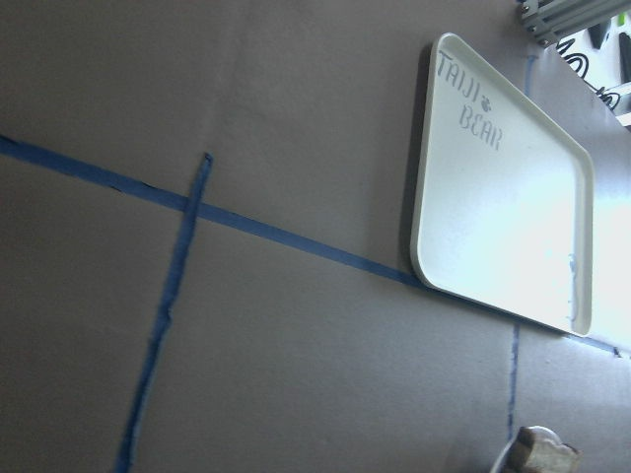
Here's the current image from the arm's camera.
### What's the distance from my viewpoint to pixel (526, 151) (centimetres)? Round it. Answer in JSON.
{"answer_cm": 56}

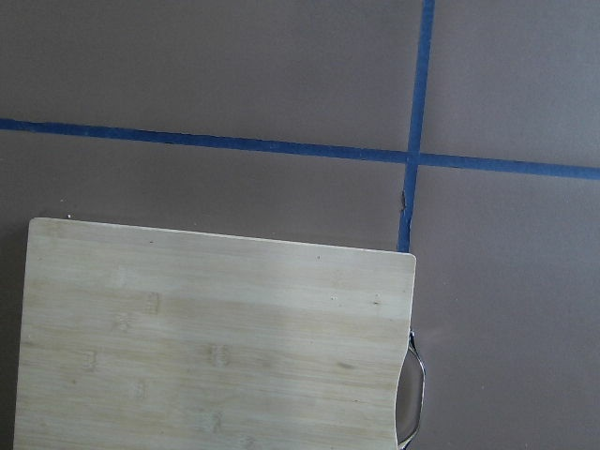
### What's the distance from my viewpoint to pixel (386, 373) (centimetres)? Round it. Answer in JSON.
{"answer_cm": 37}

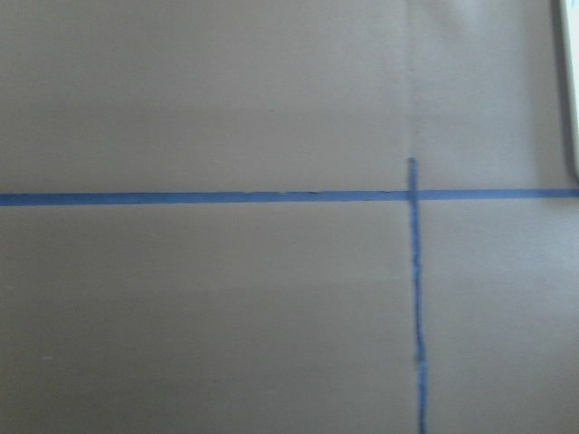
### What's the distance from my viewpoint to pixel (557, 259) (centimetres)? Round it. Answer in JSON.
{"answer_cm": 45}

